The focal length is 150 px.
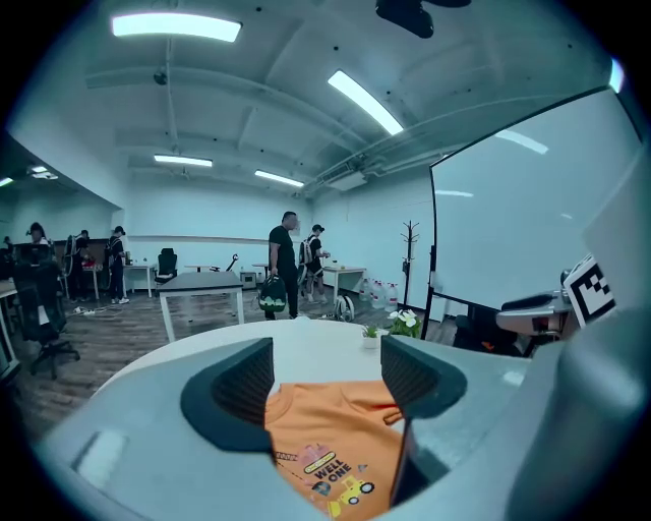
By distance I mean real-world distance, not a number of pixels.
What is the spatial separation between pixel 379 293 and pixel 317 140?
3.420 meters

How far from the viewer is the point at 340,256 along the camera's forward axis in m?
4.336

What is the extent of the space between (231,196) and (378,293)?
458.9 cm

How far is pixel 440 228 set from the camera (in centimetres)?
84.1

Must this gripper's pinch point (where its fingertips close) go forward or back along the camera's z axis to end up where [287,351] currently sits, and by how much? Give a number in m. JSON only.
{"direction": "forward", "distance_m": 0.344}

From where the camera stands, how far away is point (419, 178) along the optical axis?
2577mm

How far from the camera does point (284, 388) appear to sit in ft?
0.907

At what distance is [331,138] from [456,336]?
11.058ft

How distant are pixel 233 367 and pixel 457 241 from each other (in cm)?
105.4

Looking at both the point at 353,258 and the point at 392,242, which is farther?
the point at 353,258

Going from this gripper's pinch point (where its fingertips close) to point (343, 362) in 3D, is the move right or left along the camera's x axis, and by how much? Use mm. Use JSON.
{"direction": "right", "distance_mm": 38}

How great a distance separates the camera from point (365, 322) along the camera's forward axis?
233.8cm

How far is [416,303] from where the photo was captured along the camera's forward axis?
2.638 meters

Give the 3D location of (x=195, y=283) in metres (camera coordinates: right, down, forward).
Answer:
(-1.293, 0.199, 1.228)

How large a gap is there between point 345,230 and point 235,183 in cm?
347.2

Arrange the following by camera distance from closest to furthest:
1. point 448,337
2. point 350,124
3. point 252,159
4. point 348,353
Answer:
point 348,353 → point 448,337 → point 350,124 → point 252,159

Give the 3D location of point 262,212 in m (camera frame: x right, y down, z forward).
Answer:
(-1.990, -1.566, 4.384)

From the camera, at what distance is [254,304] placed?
2.959 m

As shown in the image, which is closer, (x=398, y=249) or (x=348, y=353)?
(x=348, y=353)

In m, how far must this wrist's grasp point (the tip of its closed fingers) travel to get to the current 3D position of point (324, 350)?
0.437

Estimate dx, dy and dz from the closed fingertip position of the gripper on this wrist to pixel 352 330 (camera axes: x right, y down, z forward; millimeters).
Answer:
(97, 235, 513)

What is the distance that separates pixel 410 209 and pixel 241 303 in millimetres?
3214

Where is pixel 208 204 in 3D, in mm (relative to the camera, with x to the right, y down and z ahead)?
(-3244, -1604, 3394)

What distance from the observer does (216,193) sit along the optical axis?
348.3 centimetres

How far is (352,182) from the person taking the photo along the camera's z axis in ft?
11.292

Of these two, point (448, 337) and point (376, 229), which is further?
point (376, 229)

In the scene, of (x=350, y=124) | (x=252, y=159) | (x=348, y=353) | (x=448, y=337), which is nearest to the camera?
(x=348, y=353)
